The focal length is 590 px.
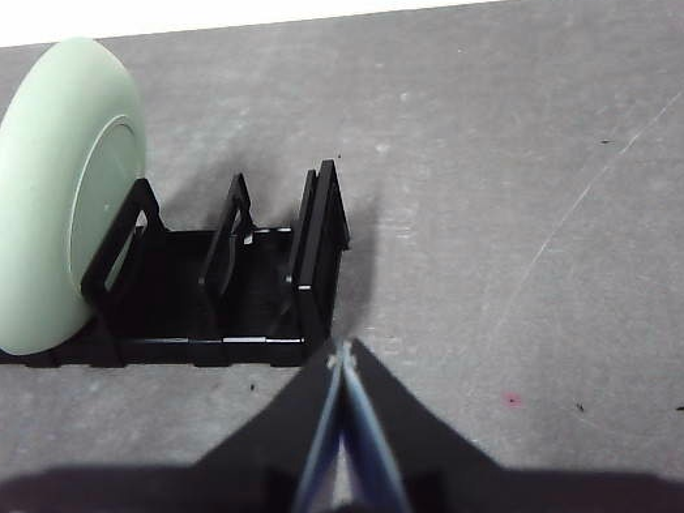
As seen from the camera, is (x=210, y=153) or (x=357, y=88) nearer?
(x=210, y=153)

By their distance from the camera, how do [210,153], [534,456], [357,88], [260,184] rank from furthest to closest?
[357,88], [210,153], [260,184], [534,456]

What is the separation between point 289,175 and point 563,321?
26.3cm

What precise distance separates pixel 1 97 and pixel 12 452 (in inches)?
19.62

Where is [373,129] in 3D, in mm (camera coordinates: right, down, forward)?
(30, -119, 548)

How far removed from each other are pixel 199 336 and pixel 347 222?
0.497 feet

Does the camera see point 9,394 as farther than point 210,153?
No

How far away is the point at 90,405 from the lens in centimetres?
38.4

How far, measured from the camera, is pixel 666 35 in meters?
0.579

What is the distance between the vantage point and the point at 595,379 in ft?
1.125

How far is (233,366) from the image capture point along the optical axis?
38.9 cm

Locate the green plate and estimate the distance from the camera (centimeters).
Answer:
(52, 195), 29.6 centimeters

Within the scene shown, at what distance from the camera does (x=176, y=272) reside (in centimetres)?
43.6

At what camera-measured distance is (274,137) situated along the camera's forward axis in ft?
1.851

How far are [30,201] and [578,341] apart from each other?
12.36 inches

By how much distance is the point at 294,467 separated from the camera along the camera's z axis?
0.078m

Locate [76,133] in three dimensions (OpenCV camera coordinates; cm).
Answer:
(-13.8, -6.4, 30.5)

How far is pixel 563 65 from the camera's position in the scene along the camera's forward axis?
1.871 feet
